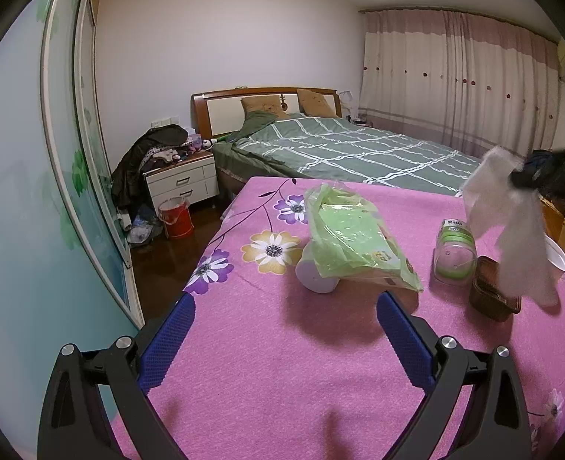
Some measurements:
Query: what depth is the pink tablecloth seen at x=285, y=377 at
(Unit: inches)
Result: 5.5 inches
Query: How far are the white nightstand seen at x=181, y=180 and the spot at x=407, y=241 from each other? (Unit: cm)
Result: 173.1 centimetres
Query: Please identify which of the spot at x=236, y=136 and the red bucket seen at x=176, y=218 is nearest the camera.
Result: the red bucket seen at x=176, y=218
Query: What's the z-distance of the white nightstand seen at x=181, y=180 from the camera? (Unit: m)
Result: 1.650 metres
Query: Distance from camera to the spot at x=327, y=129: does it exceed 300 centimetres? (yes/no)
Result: no
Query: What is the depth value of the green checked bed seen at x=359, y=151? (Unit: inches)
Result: 55.6 inches
